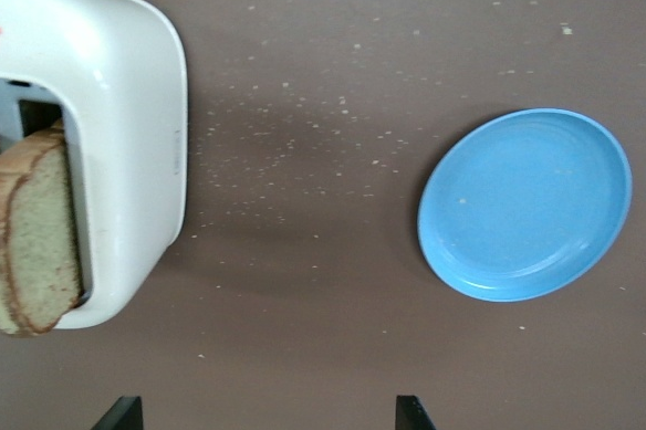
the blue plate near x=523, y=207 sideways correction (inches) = right by 9.2
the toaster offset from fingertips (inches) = left by 5.0; up by 6.2; forward by 3.0
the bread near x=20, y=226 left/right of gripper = left
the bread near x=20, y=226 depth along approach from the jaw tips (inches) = 2.3
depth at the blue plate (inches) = 16.7
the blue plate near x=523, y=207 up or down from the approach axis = up
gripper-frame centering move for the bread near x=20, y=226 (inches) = left by 5.2; up by 2.6
